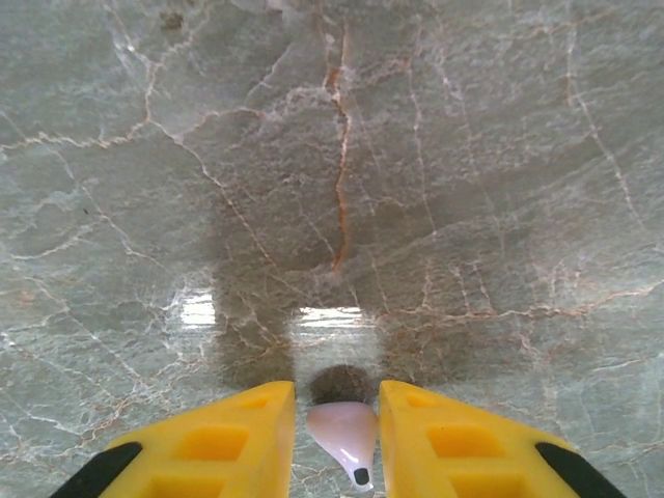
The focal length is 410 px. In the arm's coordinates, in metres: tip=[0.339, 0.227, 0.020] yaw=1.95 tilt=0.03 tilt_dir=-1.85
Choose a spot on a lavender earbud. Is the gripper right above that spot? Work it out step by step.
Lavender earbud: pixel (344, 430)
Where the gripper would land: (337, 398)
Offset right in the picture ≈ 0.001 m
Offset up in the picture ≈ -0.004 m
Picture right, in the arm's axes = (cos(yaw), sin(yaw)) = (cos(1.95), sin(1.95)) = (-0.370, 0.929)
Picture up, in the arm's axes = (-sin(yaw), cos(yaw)) = (-0.929, -0.370)
Move = offset right × picture right + offset up × picture up = 0.001 × (-0.370, 0.929) + (-0.004) × (-0.929, -0.370) = (0.003, 0.002) m
New position = tip + move = (0.339, 0.227) + (0.003, 0.002) = (0.342, 0.229) m
Length of the move = √(0.003² + 0.002²) = 0.004 m
Lined up (within 0.02 m)? 0.004 < 0.02, so yes
